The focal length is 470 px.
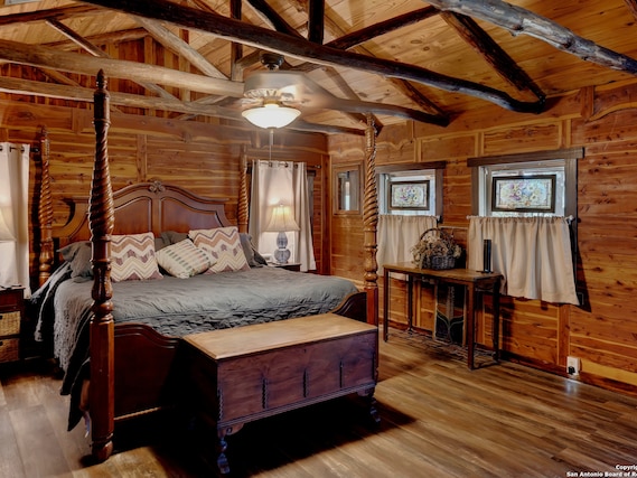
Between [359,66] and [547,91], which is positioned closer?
[359,66]

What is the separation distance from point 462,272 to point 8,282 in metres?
4.25

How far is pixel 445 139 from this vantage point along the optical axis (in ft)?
16.5

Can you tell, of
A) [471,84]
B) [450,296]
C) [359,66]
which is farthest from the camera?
[450,296]

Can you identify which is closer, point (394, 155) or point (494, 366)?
point (494, 366)

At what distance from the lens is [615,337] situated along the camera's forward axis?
3.79m

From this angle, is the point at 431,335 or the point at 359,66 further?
the point at 431,335

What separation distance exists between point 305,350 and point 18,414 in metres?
2.04

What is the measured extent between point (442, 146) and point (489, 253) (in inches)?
51.1

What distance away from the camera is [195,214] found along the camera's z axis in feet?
17.0

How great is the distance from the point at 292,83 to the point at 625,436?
10.4 feet

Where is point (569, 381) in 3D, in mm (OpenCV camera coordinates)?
(2085, 1183, 3973)

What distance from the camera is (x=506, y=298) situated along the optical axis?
4.52m

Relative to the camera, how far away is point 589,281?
3938 millimetres

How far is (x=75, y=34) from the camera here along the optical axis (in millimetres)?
4009

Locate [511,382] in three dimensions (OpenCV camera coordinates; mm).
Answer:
(1583, 1179, 3913)

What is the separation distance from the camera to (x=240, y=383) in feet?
8.58

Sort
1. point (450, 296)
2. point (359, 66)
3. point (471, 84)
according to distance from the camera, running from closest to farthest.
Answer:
point (359, 66)
point (471, 84)
point (450, 296)

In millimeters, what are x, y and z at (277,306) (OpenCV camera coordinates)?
(-300, 486, 3389)

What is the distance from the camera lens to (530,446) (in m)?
2.83

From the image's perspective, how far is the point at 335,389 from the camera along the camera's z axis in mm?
3020

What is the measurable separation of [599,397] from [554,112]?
7.75ft

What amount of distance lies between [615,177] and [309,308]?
103 inches
